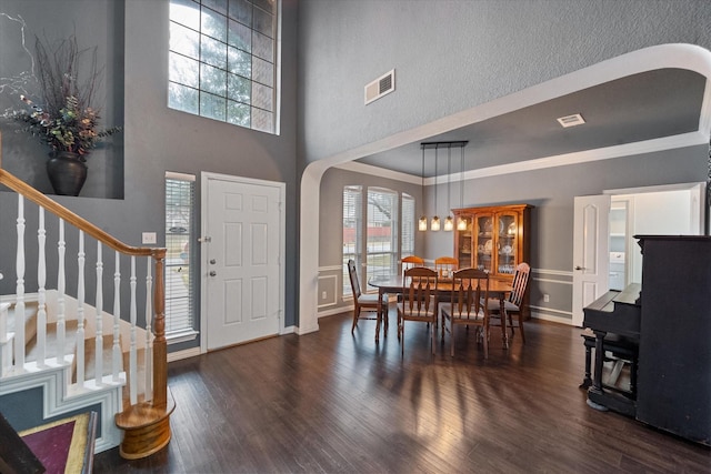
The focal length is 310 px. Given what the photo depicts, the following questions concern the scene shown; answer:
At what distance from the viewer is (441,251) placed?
21.5 feet

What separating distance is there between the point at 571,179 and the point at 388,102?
11.6 ft

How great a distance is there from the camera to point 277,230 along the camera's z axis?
411cm

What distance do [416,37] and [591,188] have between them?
11.9 feet

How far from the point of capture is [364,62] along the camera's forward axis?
10.8 ft

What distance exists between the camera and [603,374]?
9.43ft

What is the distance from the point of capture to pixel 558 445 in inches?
79.4

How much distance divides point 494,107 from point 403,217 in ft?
14.0

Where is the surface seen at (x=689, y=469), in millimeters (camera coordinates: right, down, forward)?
(1961, 1364, 1833)

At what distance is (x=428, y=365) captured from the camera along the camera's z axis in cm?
322

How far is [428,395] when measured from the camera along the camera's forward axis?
2.61m

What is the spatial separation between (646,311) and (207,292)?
157 inches

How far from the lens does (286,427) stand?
219 cm

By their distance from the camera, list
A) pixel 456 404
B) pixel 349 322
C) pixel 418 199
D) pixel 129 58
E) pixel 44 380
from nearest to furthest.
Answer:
pixel 44 380 → pixel 456 404 → pixel 129 58 → pixel 349 322 → pixel 418 199

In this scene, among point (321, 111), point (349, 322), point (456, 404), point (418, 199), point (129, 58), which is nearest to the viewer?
point (456, 404)

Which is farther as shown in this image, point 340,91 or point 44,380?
point 340,91

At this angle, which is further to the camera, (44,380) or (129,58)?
(129,58)

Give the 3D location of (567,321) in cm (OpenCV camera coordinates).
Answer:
(325, 130, 479)

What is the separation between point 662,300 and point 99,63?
517 centimetres

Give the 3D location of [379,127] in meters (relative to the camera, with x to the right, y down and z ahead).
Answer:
(0.24, -1.09, 3.09)

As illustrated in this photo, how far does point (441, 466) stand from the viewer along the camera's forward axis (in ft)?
5.99

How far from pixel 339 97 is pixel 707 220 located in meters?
4.43

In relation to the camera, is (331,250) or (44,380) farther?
(331,250)
